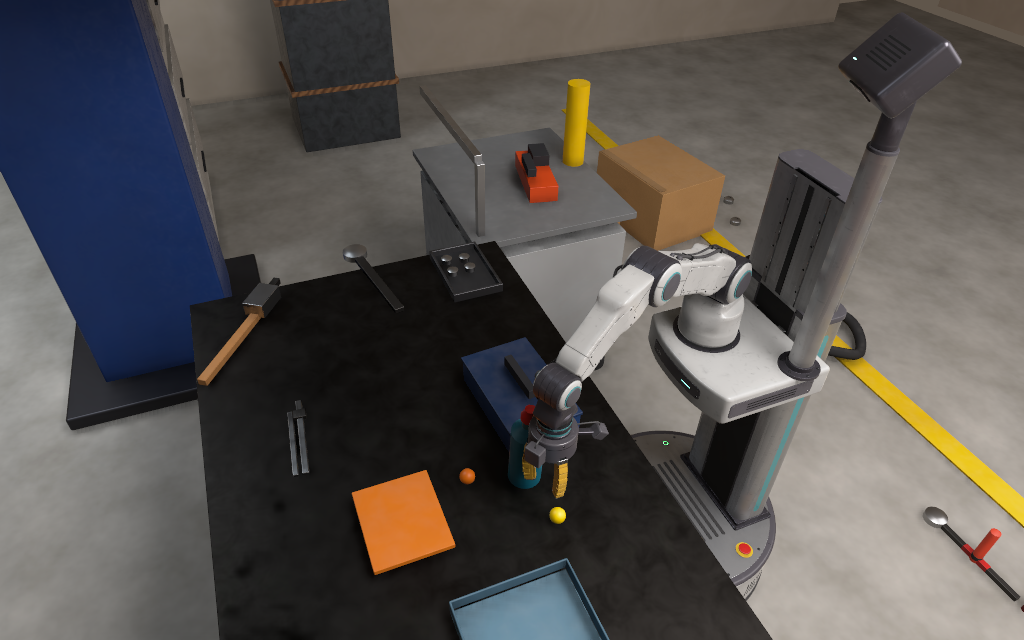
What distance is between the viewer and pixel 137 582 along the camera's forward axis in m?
2.12

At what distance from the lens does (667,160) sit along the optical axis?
358.4 cm

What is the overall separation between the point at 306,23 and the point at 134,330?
83.15 inches

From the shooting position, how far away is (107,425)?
259.3cm

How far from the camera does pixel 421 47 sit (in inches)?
203.35

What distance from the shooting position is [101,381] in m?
2.68

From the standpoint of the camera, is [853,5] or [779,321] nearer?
[779,321]

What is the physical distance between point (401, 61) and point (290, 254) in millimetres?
2353

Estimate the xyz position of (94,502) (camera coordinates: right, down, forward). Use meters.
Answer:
(-1.396, 0.610, 2.334)

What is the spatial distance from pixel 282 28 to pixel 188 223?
1.91 meters

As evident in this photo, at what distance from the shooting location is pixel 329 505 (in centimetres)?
136.4

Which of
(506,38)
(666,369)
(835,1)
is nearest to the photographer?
(666,369)

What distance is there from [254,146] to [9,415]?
2.27m

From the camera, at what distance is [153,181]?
2.29m

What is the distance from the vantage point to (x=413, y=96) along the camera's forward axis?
16.373 feet

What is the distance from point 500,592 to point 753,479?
94.8 centimetres

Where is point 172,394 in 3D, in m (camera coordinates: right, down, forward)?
(-1.284, 0.282, 2.640)

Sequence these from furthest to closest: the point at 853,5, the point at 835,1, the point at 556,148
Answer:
the point at 853,5, the point at 835,1, the point at 556,148

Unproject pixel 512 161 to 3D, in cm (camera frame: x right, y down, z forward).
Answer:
(0.2, -60.4, 266.0)

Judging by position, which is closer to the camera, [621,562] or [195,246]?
[621,562]

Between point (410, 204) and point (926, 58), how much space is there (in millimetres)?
3063

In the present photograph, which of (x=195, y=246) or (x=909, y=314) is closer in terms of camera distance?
(x=195, y=246)

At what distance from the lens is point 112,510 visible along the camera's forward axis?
7.584 ft
